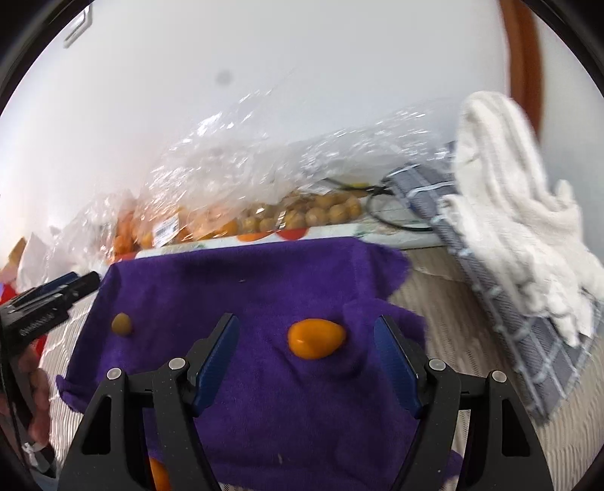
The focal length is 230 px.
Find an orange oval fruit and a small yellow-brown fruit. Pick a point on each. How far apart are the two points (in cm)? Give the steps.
Orange oval fruit: pixel (316, 338), depth ≈ 16.0 cm
Small yellow-brown fruit: pixel (122, 323), depth ≈ 19.4 cm
Difference across the image ≈ 21.6 cm
Depth difference = 19.4 - 16.0 = 3.4 cm
Distance = √(difference across the image² + depth difference²) = √(21.6² + 3.4²) = 21.9 cm
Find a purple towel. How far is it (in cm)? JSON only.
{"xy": [245, 286], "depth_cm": 23.4}
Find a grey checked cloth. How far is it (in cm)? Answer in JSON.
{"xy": [490, 286], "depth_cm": 14.4}
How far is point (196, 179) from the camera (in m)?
0.293
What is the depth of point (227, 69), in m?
0.236
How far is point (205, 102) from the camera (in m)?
0.266
